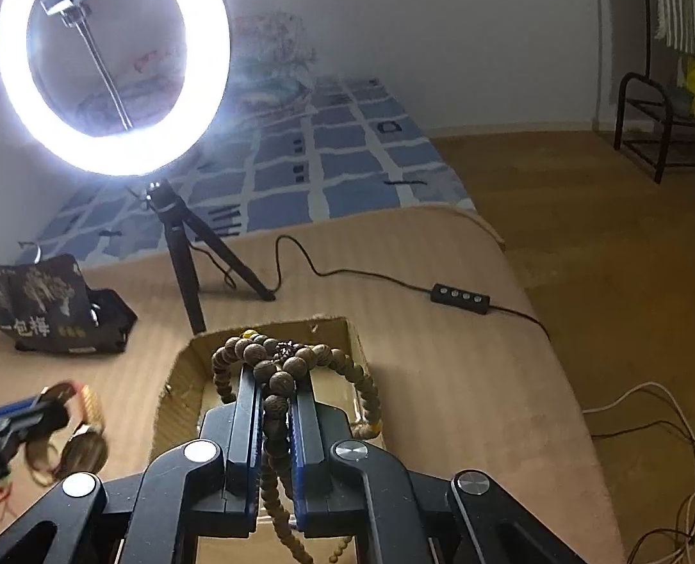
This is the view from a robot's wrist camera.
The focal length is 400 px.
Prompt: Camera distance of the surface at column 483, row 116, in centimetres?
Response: The depth is 157.4 centimeters.

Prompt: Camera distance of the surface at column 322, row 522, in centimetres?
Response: The depth is 6.6 centimeters.

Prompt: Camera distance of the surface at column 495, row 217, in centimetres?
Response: The depth is 113.8 centimeters.

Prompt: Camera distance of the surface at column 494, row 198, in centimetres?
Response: The depth is 121.7 centimeters.

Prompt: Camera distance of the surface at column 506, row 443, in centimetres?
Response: The depth is 30.7 centimeters.

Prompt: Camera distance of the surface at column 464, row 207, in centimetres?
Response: The depth is 60.4 centimeters.

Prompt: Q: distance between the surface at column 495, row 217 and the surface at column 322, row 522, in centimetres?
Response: Close to 119.1 centimeters.

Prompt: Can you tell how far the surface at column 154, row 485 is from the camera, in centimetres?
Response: About 6.1 centimeters from the camera.

